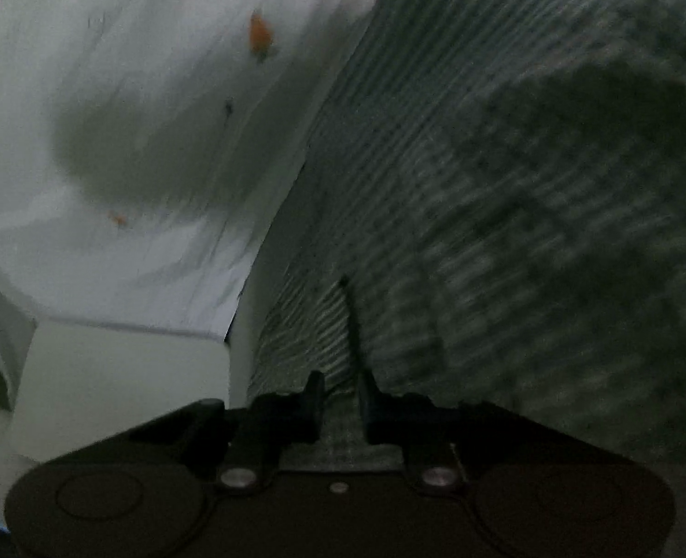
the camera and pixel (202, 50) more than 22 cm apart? Yes.
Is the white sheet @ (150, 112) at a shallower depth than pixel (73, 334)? Yes.
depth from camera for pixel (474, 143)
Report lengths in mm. 195
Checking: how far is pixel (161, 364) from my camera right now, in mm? 773
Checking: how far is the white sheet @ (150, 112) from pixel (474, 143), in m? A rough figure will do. 0.41
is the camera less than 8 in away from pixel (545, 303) Yes.
